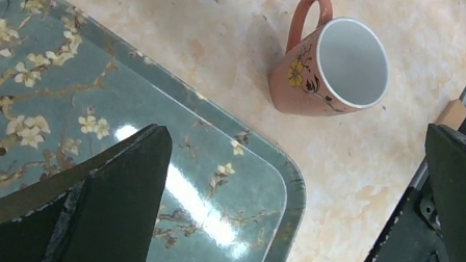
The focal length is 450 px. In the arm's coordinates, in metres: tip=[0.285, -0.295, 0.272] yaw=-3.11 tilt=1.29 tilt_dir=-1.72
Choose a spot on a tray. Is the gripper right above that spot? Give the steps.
Tray: at (36, 88)
Going straight down, the gripper lands at: (122, 201)
Offset right in the image ≈ -0.074 m
Offset up in the image ≈ 0.075 m
Image right, in the arm's axes = (cos(yaw), sin(yaw)) = (cos(-3.11), sin(-3.11)) = (-1.000, -0.032)
Image up, in the arm's axes = (-sin(yaw), cos(yaw)) = (0.032, -1.000)
Move = offset right · image right + offset up · image up = -0.074 · (-1.000, -0.032) + 0.075 · (0.032, -1.000) = (0.076, -0.073) m
Goal = tip + move = (0.285, -0.295) + (0.076, -0.073) = (0.361, -0.368) m
Distance to move = √(0.076² + (-0.073)²) = 0.105 m
Lined up (within 0.02 m)? 0.105 ≥ 0.02, so no
